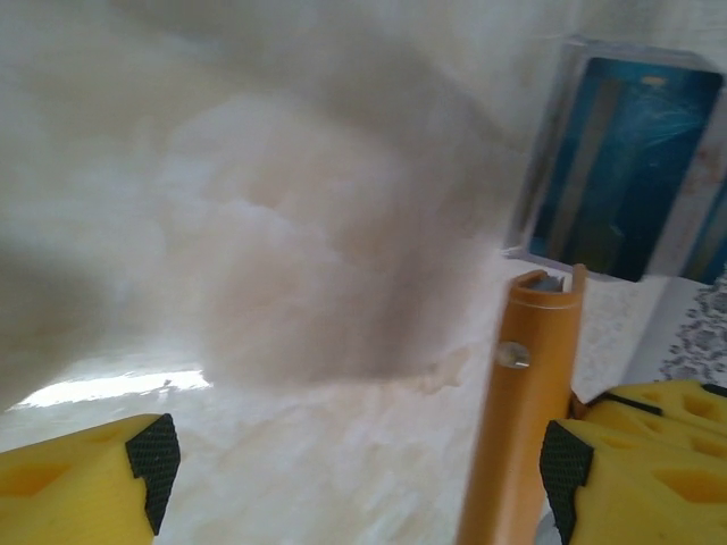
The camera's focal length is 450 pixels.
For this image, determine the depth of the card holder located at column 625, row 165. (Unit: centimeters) Estimated at 20.0cm.
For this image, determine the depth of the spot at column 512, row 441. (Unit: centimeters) Estimated at 11.3cm.
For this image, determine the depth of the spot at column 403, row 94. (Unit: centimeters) Estimated at 14.0cm.
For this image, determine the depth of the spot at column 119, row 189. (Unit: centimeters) Estimated at 9.3cm.
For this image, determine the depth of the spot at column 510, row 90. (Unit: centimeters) Estimated at 18.1cm.
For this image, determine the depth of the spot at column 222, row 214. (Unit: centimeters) Estimated at 11.1cm.
